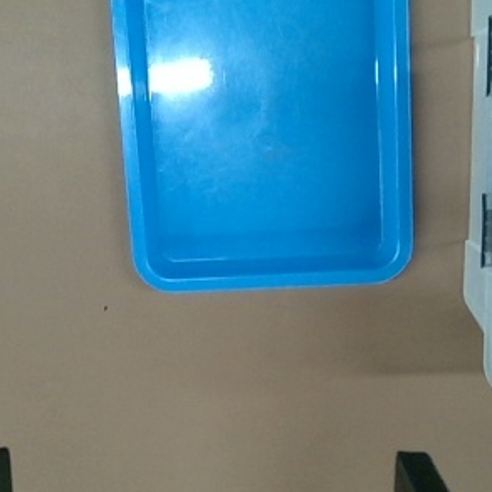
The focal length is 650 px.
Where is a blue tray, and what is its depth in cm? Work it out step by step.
Pixel: (262, 27)
Edge pixels: (121, 114), (408, 92)
Span in pixels = √((408 − 121)² + (114 − 92)²) = 288 px
Real span ≈ 26.3 cm
Depth = focal length × real span ÷ span in pixels = 650 × 26.3 ÷ 288 = 59.4 cm
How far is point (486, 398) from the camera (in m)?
0.66
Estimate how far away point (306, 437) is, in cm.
67.5
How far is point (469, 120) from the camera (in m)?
0.61
